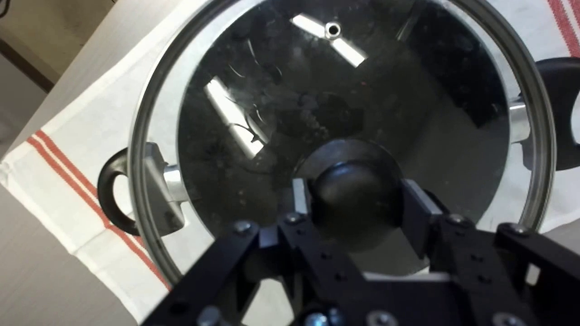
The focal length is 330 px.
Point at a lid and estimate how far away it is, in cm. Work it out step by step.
Pixel: (301, 86)
Edges: (131, 143), (552, 128)
Size in pixels = sqrt((552 - 131)**2 + (143 - 128)**2) = 421 px
True size ~ 24.7 cm
Depth = focal length * true size / size in pixels = 330 * 24.7 / 421 = 19.4 cm
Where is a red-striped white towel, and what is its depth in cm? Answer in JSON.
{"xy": [49, 169], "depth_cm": 39.4}
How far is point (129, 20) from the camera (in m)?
0.33
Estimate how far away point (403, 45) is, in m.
0.19
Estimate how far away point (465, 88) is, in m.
0.19
